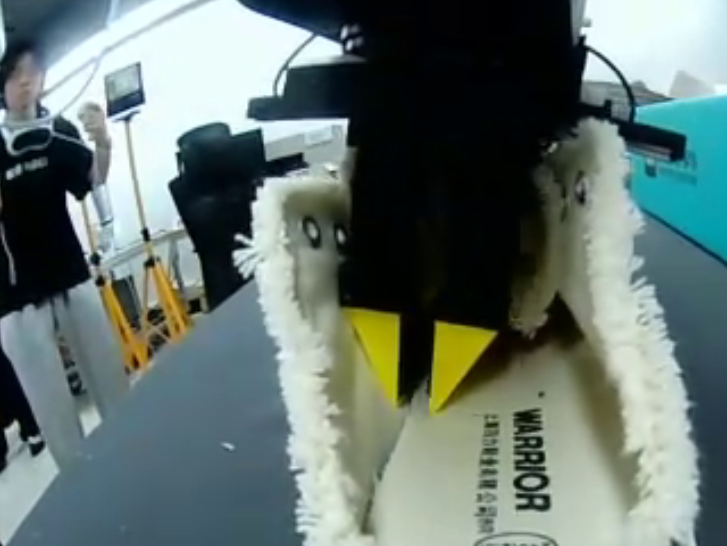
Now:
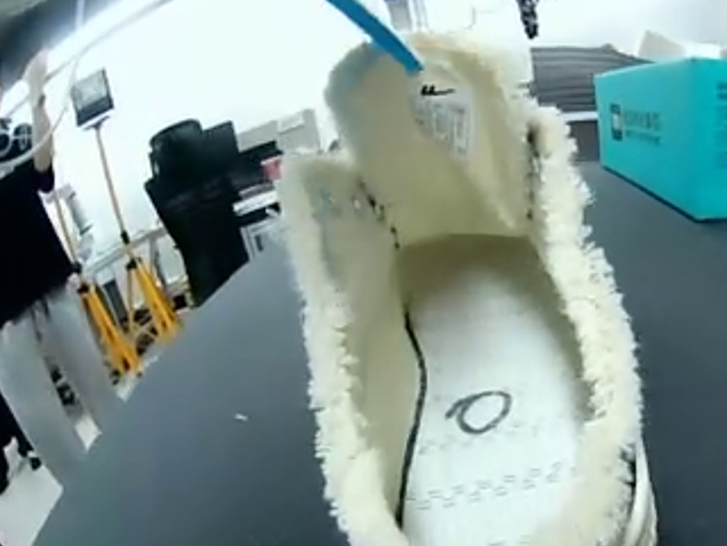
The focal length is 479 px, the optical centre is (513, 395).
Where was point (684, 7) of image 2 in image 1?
[715, 48]
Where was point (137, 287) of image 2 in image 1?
[153, 286]
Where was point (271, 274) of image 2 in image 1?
hidden
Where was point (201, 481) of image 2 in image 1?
[184, 511]
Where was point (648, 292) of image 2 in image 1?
[685, 341]
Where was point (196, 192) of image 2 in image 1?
[220, 196]
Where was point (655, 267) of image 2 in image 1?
[691, 314]
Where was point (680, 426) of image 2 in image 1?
[723, 498]
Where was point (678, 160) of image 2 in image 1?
[715, 201]
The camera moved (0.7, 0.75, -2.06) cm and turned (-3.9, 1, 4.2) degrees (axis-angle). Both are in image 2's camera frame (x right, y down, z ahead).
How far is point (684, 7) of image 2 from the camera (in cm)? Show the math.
Same point in image 1: (715, 48)
Lens distortion: too large to triangulate
Depth by eye ≈ 231.5 cm
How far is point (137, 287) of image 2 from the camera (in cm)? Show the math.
Same point in image 1: (153, 286)
Lens distortion: too large to triangulate
Depth by eye ≈ 236.1 cm
